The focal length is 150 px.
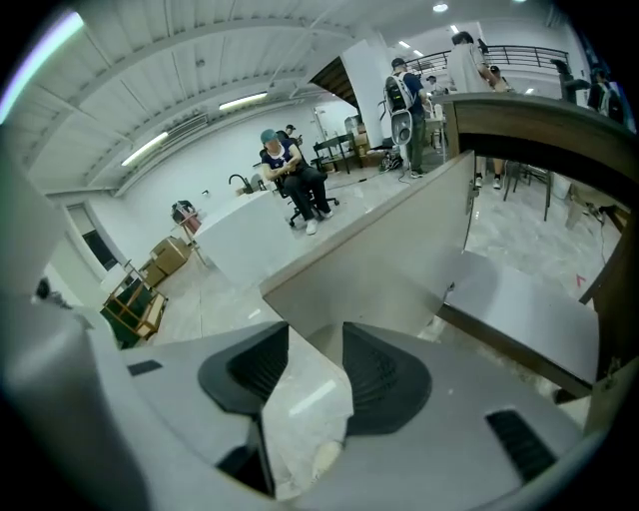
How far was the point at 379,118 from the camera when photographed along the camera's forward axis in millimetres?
2550

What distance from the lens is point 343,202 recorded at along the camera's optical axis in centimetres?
192.9

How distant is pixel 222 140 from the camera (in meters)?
3.162

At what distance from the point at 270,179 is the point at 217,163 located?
322.3cm

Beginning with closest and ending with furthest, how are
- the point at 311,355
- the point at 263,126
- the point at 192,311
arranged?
the point at 311,355 → the point at 192,311 → the point at 263,126

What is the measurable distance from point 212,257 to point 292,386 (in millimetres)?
1099

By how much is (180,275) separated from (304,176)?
2.800 meters

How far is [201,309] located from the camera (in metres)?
1.209

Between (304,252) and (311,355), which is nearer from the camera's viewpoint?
(311,355)

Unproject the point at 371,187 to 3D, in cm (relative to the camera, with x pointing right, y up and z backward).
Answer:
(78.3, 92.3, -200.7)

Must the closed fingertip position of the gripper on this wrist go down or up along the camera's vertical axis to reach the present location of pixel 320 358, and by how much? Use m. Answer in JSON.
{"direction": "down", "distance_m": 0.446}

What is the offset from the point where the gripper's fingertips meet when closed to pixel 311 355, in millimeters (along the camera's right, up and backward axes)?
(-24, -448, -532)

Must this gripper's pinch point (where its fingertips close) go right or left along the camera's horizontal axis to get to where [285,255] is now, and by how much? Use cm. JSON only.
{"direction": "left", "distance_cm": 29.8}

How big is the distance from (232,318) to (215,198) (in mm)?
3997

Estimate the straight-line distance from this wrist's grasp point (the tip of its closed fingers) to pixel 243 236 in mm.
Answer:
1273

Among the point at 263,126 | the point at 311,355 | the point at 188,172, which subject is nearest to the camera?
the point at 311,355

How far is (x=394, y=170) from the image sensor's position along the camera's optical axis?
7.538ft

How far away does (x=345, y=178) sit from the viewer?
288.4cm

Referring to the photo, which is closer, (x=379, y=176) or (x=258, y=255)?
(x=258, y=255)

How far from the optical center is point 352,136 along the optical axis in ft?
9.481

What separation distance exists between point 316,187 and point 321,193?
0.092 m

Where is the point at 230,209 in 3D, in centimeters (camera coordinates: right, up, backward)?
(-80.5, 39.0, -125.7)

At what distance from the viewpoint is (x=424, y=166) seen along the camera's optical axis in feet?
6.192

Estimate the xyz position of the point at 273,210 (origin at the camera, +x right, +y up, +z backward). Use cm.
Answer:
(-39.4, 36.6, -128.8)

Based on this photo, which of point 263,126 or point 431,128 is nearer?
point 431,128

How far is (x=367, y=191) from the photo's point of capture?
1.946 m

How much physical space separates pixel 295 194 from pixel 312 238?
1.570ft
